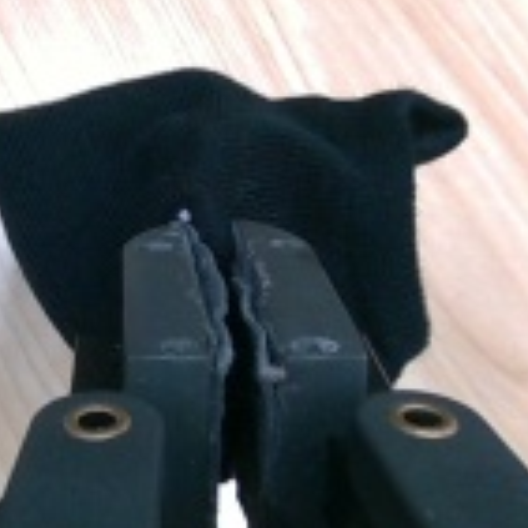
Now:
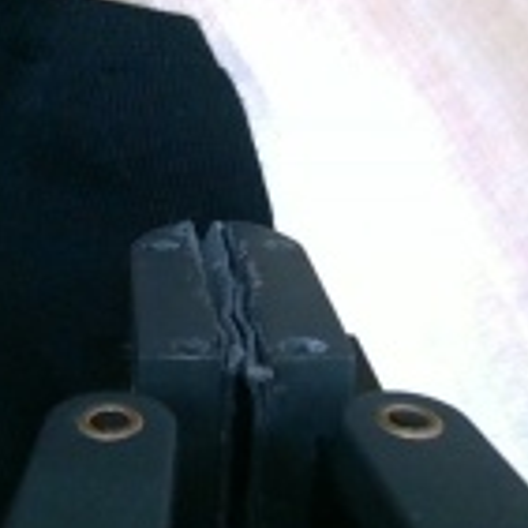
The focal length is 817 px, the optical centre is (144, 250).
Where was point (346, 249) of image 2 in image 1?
hidden
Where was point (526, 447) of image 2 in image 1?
hidden
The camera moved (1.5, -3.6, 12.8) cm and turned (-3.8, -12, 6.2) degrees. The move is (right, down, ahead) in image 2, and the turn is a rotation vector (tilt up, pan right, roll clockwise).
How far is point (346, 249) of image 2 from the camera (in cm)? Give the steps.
In image 1: hidden, so can't triangulate
Depth: about 11.8 cm
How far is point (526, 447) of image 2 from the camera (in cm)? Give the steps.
In image 1: hidden, so can't triangulate
Depth: about 10.5 cm
